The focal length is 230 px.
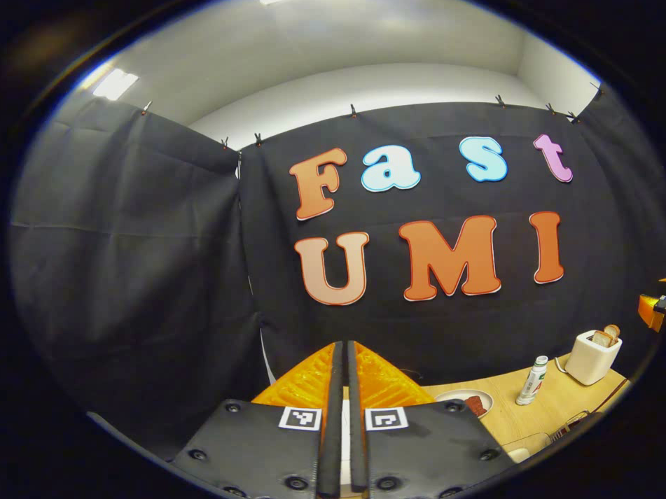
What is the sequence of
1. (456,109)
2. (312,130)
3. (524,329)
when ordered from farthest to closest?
(312,130), (456,109), (524,329)

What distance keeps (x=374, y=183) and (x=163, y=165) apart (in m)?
0.883

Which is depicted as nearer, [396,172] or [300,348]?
[396,172]

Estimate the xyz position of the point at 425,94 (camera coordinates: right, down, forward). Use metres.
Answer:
(0.486, -0.965, 0.865)

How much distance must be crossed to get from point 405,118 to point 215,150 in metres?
0.979

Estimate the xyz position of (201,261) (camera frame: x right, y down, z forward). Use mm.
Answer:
(-533, 53, 795)

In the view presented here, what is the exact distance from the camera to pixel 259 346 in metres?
0.990

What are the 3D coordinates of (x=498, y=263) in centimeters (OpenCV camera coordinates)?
(59.1, 5.5, 64.1)

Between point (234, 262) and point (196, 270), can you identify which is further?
point (234, 262)

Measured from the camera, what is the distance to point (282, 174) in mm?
1060

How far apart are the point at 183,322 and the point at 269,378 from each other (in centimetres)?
61.8

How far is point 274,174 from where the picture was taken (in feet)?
3.553

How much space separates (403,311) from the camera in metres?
0.770

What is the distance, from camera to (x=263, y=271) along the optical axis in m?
1.056

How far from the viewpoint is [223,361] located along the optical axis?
751 millimetres

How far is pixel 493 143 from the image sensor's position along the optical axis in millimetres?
667

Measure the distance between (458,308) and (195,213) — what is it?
1117mm

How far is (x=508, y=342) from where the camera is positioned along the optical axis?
0.584 metres

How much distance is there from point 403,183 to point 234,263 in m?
0.842

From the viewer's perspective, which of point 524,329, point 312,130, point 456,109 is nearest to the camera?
point 524,329

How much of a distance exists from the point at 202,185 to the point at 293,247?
1.803 ft

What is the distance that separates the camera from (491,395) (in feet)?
1.389

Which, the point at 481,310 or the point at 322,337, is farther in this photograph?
the point at 322,337
